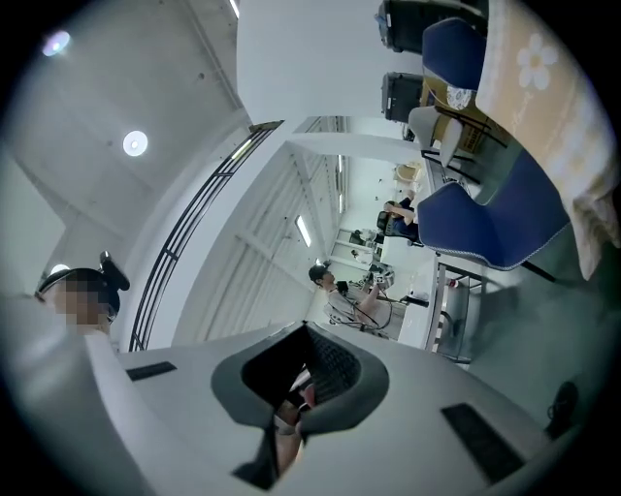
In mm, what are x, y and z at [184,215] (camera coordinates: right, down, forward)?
(-1962, -585, 1950)

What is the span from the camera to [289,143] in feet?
6.203

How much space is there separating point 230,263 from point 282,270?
1530mm

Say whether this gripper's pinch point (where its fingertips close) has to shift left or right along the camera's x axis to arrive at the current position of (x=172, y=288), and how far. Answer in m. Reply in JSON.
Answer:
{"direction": "left", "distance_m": 1.451}

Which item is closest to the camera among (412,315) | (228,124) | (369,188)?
(412,315)

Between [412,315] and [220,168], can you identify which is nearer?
[412,315]

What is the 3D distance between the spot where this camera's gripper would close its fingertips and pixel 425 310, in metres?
1.155

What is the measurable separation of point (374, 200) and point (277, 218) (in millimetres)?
4592

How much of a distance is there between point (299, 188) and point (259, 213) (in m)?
1.380

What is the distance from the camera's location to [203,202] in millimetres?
1969

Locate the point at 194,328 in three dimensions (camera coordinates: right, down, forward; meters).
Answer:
(-1.408, 0.980, 1.466)

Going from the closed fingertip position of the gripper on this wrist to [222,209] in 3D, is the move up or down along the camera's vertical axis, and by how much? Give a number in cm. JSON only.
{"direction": "up", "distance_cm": 53.0}

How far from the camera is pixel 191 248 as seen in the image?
4.549 feet

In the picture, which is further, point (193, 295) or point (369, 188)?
point (369, 188)

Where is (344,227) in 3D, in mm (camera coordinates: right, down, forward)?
(1588, -997, 5847)

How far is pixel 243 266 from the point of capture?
2.172 meters

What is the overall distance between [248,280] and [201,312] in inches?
36.13

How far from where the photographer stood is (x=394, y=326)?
118.9cm

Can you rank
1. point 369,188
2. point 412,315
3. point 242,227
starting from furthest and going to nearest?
point 369,188 > point 242,227 > point 412,315

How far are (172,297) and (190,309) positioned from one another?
10.28 inches

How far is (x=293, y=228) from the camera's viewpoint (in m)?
3.425

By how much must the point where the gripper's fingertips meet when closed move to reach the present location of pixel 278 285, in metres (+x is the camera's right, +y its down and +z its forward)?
(-0.619, 0.730, 3.211)

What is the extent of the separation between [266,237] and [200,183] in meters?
2.234

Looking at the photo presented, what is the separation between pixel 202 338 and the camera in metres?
1.645

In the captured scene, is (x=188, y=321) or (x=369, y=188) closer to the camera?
(x=188, y=321)

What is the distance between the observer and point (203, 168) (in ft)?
9.779

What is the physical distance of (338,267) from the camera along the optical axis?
5.752m
